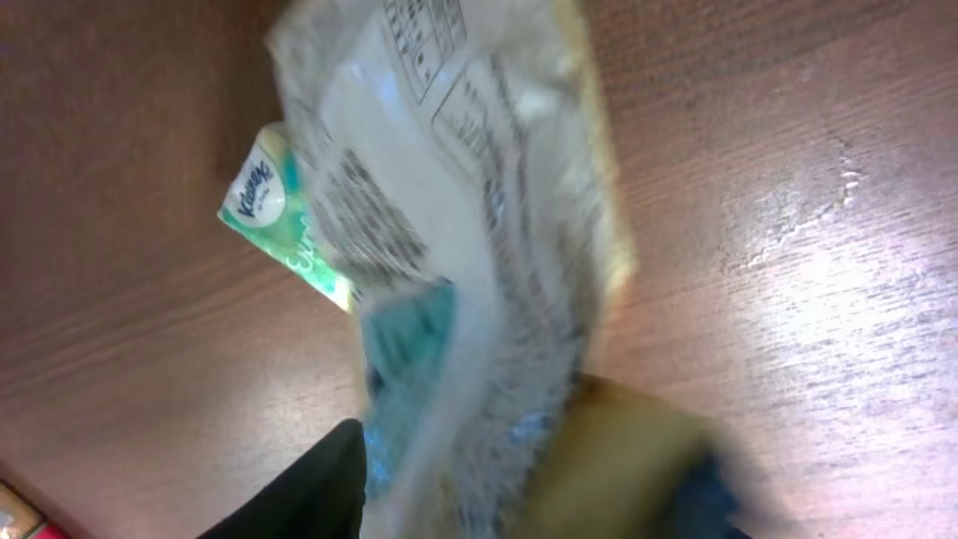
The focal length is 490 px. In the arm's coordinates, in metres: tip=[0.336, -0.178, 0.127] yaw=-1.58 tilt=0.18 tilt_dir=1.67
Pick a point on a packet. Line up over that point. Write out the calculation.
Packet: pixel (264, 211)
Going straight down, the gripper lands at: (531, 215)
Gap right in the picture ≈ -0.112 m
Gap up in the picture ≈ 0.004 m
Picture right, in the arm's axes = (cos(yaw), sin(yaw)) = (cos(-1.58), sin(-1.58)) = (-0.009, -1.000)
Picture up, in the arm's axes = (-sin(yaw), cos(yaw)) = (1.000, -0.009)
Move = gap right * picture right + gap up * picture up = -0.112 * (-0.009, -1.000) + 0.004 * (1.000, -0.009) = (0.005, 0.112) m
Goal = tip + move = (0.336, -0.178) + (0.005, 0.112) = (0.341, -0.066) m
Length of the move = sqrt(0.005^2 + 0.112^2) = 0.112 m
Lined up before the move (within 0.02 m)? 0.112 >= 0.02, so no
